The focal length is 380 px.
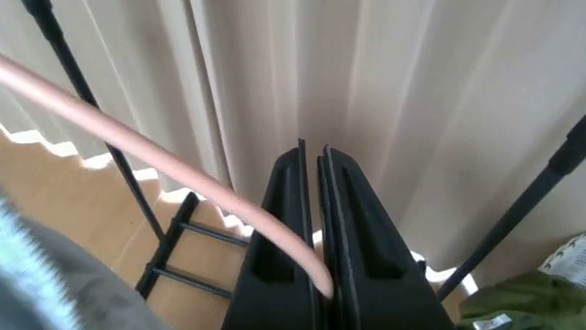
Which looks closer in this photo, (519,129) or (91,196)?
(519,129)

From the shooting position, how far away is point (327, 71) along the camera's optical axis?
690 mm

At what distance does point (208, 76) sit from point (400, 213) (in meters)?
0.606

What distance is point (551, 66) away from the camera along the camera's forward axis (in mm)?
573

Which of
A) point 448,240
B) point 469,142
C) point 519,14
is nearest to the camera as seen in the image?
point 519,14

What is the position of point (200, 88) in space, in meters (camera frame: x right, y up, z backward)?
(-0.195, 0.161, -0.807)

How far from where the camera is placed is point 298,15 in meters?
0.615

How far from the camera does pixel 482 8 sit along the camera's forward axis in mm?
542

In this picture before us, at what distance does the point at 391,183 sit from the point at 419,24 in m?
0.428

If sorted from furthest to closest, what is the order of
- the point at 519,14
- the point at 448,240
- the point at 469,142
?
1. the point at 448,240
2. the point at 469,142
3. the point at 519,14

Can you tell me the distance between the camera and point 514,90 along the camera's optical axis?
623mm

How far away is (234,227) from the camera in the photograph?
1202 millimetres

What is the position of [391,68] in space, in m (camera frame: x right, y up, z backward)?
(0.166, 0.163, -0.654)

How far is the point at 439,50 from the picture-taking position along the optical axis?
60.7 cm

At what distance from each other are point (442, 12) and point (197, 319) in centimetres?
94.6

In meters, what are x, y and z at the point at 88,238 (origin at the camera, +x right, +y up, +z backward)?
(-0.640, -0.230, -1.170)

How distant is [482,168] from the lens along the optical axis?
0.777 m

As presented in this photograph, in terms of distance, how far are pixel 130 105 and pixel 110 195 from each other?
1.516 ft

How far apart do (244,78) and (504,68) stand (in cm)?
44.5

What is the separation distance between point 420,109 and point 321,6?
0.263 meters

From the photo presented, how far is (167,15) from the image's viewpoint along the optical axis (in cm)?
66.4

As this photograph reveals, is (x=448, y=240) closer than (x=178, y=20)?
No

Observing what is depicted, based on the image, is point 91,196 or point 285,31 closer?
point 285,31
